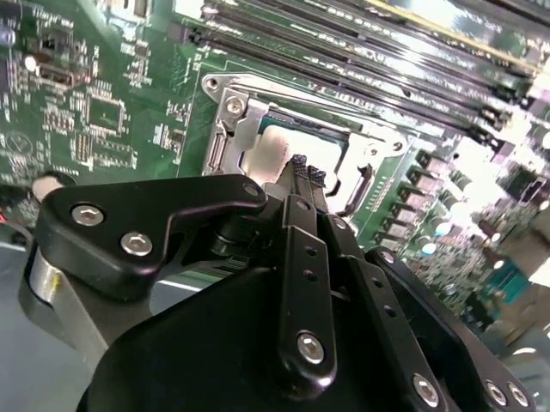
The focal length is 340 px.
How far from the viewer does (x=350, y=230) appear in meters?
0.123

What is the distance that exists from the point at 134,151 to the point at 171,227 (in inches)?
4.03

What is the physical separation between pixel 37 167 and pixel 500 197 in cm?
24.8

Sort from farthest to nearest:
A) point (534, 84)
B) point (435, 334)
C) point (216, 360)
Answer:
point (534, 84)
point (435, 334)
point (216, 360)

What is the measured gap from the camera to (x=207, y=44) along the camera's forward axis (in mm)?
141

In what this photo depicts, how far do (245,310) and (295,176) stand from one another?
0.269 ft

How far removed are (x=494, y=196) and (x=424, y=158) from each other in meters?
0.051

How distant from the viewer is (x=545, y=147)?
6.69 inches

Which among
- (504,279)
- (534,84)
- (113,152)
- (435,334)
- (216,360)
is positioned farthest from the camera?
(504,279)

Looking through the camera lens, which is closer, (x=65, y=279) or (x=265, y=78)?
(x=65, y=279)

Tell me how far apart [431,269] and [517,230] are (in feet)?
0.172

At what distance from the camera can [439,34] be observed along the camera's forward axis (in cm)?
14.1

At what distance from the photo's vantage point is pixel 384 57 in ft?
0.479

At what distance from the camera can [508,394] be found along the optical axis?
0.078 m

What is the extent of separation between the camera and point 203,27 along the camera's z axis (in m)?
0.137

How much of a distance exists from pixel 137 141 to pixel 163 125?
0.052ft

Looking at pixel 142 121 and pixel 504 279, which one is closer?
pixel 142 121

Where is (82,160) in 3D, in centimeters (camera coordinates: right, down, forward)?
(-9.7, -2.3, 17.2)

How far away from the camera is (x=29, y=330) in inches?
6.21

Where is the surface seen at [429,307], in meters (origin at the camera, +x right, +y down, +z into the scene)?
(0.046, 0.031, 0.100)

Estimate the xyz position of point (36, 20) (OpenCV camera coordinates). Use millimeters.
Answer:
(-98, -76, 140)

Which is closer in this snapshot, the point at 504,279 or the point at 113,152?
the point at 113,152

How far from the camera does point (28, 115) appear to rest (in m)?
0.160
